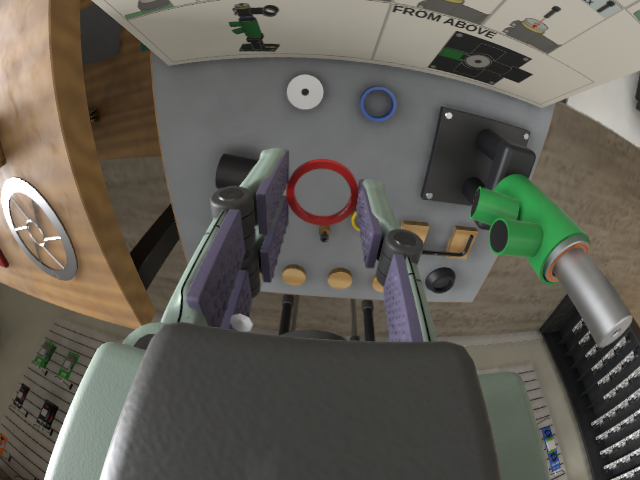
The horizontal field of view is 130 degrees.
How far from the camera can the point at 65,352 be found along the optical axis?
4.387 feet

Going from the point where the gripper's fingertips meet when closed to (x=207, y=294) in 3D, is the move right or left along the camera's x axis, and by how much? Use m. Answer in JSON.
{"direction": "left", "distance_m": 0.026}

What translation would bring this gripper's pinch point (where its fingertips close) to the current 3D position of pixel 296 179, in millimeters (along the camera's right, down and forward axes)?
(-12, -16, 7)

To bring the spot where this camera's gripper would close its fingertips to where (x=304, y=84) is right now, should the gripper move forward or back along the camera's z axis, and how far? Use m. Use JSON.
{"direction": "forward", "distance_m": 0.115}

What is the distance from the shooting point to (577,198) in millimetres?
1093

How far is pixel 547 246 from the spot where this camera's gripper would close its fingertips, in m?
0.153

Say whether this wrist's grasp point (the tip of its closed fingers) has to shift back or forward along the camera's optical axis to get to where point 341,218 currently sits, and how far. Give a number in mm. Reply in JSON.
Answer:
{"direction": "forward", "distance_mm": 20}

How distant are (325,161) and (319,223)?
0.118 ft

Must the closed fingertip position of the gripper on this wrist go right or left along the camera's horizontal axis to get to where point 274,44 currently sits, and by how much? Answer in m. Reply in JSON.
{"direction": "left", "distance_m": 0.041}

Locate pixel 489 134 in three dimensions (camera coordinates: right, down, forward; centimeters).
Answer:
(17.5, -10.9, 24.2)

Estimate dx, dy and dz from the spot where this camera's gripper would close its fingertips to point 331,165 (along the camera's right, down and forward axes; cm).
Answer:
(0.5, -2.1, 0.2)

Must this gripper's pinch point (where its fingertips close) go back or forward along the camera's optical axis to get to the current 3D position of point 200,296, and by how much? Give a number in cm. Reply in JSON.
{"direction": "back", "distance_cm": 7.5}

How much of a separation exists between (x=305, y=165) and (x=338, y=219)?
0.035 meters

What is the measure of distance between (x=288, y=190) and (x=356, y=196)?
0.035 meters

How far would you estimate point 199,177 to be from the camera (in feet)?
1.045

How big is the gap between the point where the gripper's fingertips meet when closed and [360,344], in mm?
111

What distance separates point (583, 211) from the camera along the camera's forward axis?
1.134 metres

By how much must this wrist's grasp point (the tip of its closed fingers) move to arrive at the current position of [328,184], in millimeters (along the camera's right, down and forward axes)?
(9, -49, 187)

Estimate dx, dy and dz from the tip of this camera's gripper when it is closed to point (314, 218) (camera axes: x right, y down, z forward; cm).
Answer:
(-0.4, 0.3, 2.1)

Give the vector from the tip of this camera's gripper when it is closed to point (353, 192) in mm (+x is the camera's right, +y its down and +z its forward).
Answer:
(16, -10, 10)
